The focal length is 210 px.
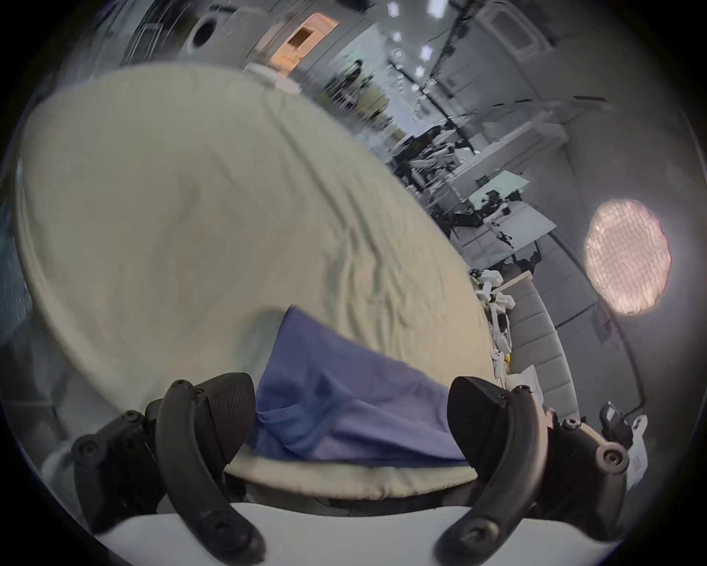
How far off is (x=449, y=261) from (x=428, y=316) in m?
0.530

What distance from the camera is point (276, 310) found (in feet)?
0.586

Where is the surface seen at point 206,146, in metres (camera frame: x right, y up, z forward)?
(-0.200, 0.185, 0.195)

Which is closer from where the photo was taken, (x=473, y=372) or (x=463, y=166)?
(x=473, y=372)

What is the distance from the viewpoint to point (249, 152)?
0.251 metres

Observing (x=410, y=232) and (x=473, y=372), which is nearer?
(x=473, y=372)

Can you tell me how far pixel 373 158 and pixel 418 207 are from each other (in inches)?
12.05

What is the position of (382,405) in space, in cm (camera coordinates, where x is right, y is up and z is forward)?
(3.1, -13.3, 20.2)

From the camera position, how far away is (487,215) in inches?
93.46

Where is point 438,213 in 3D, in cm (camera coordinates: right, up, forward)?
(123.1, 102.5, 279.6)

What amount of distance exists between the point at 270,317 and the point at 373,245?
245 mm

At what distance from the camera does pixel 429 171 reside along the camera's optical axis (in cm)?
367.5

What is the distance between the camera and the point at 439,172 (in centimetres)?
369.8

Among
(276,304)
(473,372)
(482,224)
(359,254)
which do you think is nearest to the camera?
(276,304)

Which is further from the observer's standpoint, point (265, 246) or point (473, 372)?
point (473, 372)

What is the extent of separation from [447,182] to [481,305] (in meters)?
3.775

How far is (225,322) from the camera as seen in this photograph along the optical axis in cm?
14.1

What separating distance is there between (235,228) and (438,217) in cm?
296.6

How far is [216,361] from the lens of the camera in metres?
0.122

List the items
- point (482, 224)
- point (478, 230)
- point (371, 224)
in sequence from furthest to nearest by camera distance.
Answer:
point (478, 230), point (482, 224), point (371, 224)

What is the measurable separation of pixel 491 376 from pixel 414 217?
2.176 feet

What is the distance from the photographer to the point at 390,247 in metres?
0.420

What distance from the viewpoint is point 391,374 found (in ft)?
0.738
